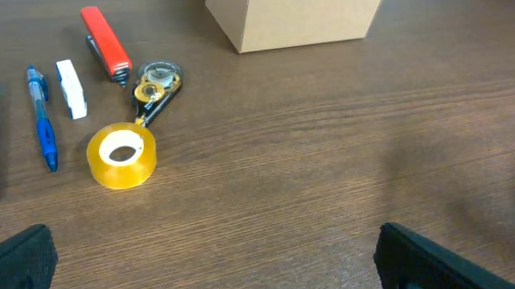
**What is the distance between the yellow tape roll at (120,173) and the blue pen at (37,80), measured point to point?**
14.9cm

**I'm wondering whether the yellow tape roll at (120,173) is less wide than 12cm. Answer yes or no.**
Yes

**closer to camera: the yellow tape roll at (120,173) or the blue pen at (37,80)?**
The yellow tape roll

